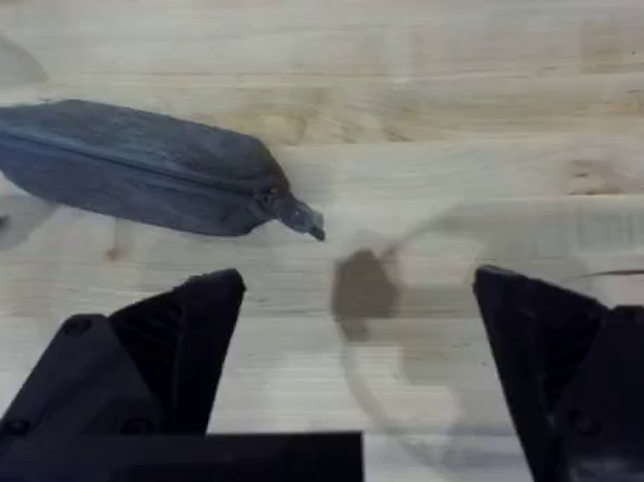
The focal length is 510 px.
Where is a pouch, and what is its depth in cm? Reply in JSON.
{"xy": [138, 166], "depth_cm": 32.6}
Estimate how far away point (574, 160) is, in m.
0.383
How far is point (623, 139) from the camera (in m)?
0.380
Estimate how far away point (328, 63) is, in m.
0.408
